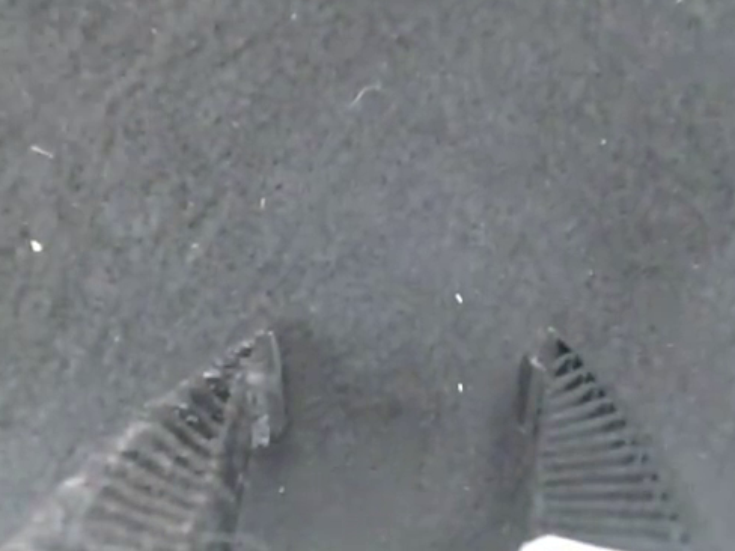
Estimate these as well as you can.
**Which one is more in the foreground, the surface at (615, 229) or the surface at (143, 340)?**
surface at (143, 340)

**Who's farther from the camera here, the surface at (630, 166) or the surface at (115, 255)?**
surface at (630, 166)

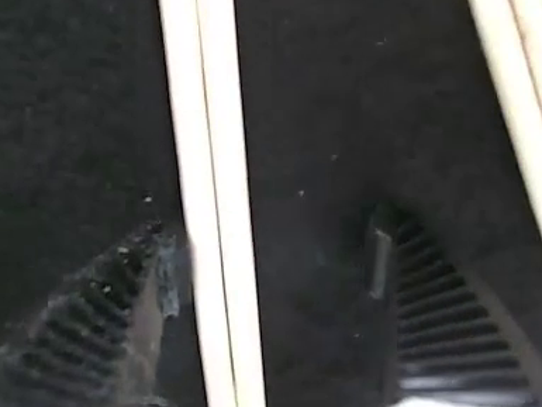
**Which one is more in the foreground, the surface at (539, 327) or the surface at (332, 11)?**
surface at (332, 11)

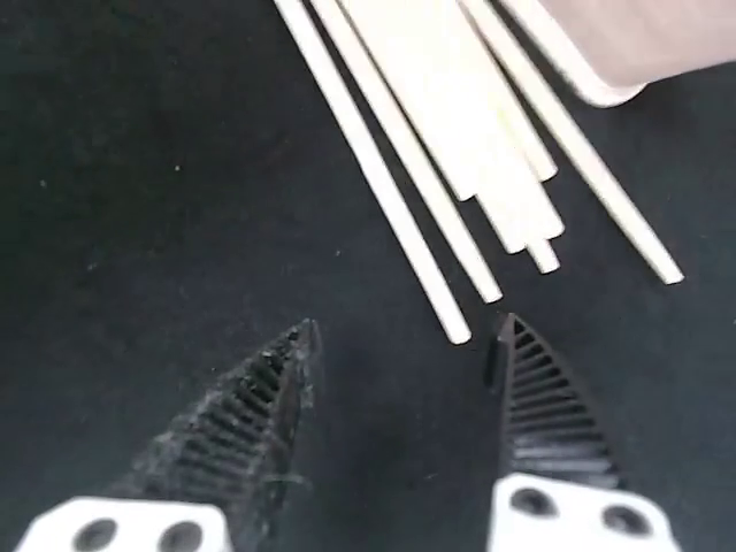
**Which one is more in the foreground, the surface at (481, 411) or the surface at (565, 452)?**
surface at (565, 452)

